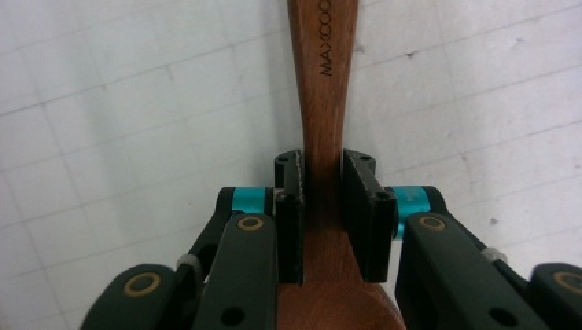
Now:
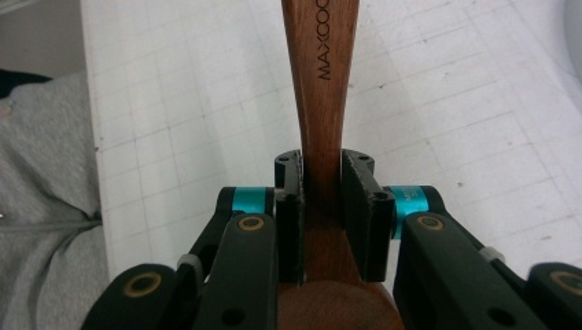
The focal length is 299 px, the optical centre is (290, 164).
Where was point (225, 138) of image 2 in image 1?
[152, 129]
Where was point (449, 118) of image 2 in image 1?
[503, 122]
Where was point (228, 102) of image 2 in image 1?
[150, 63]
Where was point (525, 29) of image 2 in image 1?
out of view
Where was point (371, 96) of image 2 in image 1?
[392, 73]
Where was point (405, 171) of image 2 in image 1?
hidden
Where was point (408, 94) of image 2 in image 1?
[451, 73]
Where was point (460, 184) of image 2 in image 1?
[493, 220]
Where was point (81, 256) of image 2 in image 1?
out of view
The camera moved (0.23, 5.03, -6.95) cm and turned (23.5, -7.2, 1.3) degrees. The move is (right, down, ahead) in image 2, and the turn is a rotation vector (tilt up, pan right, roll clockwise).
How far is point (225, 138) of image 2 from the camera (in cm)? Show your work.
Same point in image 1: (152, 129)
Lens distortion: small
Corrected for the turn = (152, 129) rotated by (-23.5, 7.2, -1.3) degrees = (192, 256)
Disparity in y = 256 - 138 = 118 px
Pixels from centre = 256 - 164 = 92 px
Depth = (focal length * move down - pixels from centre * move ahead) / disparity = (299 * 5.03 - 92 * (-6.95)) / 118 = (1503.97 - (-639.4)) / 118 = 2143.37 / 118 = 18.2 cm
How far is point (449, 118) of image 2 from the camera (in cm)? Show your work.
Same point in image 1: (503, 122)
Lens distortion: small
Corrected for the turn = (503, 122) rotated by (-23.5, 7.2, -1.3) degrees = (573, 243)
Disparity in y = 243 - 118 = 125 px
Pixels from centre = 243 - 164 = 79 px
Depth = (focal length * move down - pixels from centre * move ahead) / disparity = (299 * 5.03 - 79 * (-6.95)) / 125 = (1503.97 - (-549.05)) / 125 = 2053.02 / 125 = 16.4 cm
